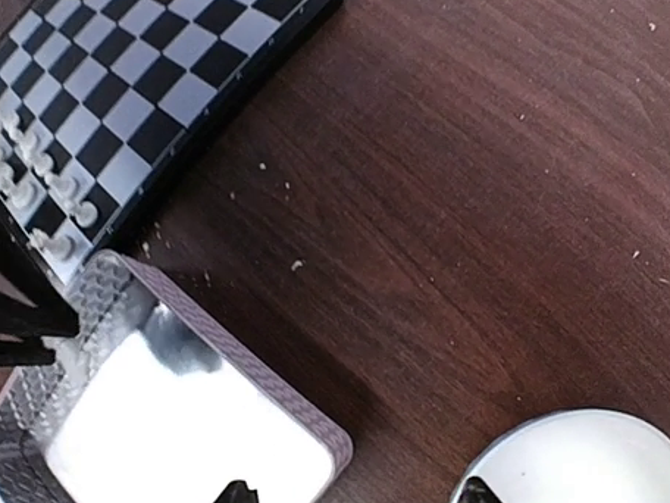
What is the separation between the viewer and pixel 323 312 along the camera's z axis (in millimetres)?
274

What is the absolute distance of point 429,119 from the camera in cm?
29.1

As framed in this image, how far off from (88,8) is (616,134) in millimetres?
413

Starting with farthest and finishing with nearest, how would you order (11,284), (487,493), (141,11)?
(141,11) → (11,284) → (487,493)

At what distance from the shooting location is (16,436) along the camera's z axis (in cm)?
27.4

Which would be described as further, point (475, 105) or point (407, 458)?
point (475, 105)

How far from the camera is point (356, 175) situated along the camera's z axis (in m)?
0.290

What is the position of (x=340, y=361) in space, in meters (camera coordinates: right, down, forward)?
(0.003, 0.059, 0.266)

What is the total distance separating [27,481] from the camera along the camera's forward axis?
0.262 m

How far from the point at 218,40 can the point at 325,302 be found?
19.1 centimetres

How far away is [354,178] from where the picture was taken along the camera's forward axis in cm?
29.0

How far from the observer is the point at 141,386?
0.279 meters

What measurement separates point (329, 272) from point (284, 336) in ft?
0.143

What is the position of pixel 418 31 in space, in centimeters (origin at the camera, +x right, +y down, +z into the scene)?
(5.5, -14.6, 30.8)

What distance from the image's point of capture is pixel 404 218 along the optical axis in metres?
0.279

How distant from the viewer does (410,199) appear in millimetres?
281

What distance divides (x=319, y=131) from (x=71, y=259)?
7.09 inches

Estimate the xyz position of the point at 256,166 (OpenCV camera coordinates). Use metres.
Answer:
(-0.049, -0.052, 0.303)

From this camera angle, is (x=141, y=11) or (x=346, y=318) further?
(x=141, y=11)

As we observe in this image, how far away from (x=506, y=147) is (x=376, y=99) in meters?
0.085

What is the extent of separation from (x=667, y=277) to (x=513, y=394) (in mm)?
114

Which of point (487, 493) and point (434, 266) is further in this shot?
point (434, 266)

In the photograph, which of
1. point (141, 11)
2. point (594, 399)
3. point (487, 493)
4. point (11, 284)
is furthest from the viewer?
point (141, 11)
